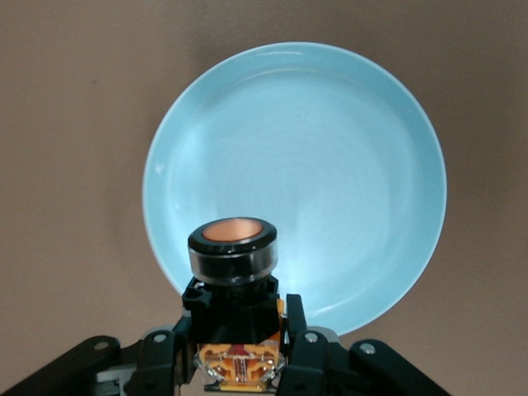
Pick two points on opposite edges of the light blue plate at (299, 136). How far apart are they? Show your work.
True span ≈ 18.4 cm
Opposite edges: (153, 143), (443, 217)
Span in the image = sqrt((443 - 153)^2 + (217 - 143)^2) = 299 px
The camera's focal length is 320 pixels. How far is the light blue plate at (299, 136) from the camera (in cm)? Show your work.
Distance = focal length * true span / span in the image = 320 * 18.4 / 299 = 19.7 cm
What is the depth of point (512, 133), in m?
0.212
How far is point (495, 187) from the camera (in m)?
0.218
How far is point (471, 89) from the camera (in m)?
0.208
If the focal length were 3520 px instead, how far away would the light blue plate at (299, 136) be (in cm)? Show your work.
Distance = focal length * true span / span in the image = 3520 * 18.4 / 299 = 216.6 cm
